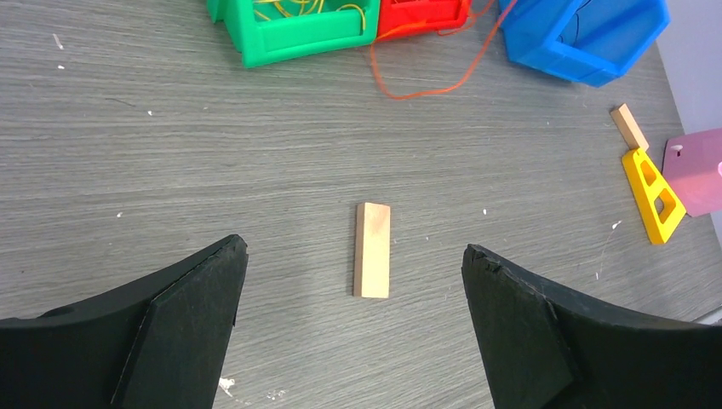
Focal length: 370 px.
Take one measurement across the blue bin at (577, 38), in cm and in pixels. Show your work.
True size ~ 16.5 cm
Edge pixels: (506, 43), (651, 43)
Apparent size = 651 - 506 = 145 px
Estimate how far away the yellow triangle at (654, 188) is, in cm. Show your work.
True size ~ 12.7 cm
Edge pixels: (640, 148), (671, 234)
Apparent size = sqrt((671 - 640)**2 + (234 - 148)**2) = 91 px
Depth = focal length * true size / apparent size = 370 * 12.7 / 91 = 51.6 cm
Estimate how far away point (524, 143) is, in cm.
42.7
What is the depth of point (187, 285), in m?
0.099
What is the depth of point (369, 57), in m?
0.348
